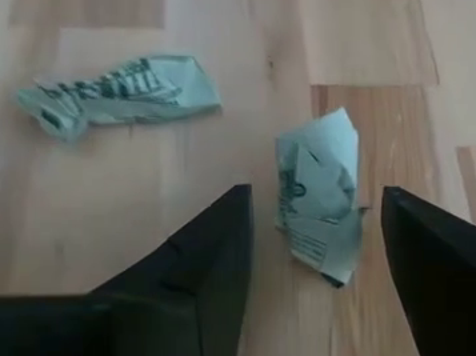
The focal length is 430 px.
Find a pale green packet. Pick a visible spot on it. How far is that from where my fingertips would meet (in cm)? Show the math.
Where the fingertips would meet: at (323, 202), depth ≈ 10.9 cm
Pale green packet: at (158, 91), depth ≈ 11.8 cm
Ahead = object depth - fingertip depth = 11.8 - 10.9 = 0.9 cm
Right of the fingertips ≈ -4.4 cm
Down from the fingertips ≈ -2.9 cm
Distance = √(ahead² + right² + down²) = √(0.9² + (-4.4)² + (-2.9)²) = 5.3 cm
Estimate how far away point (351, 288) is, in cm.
11.2
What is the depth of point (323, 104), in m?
0.13
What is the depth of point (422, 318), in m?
0.08
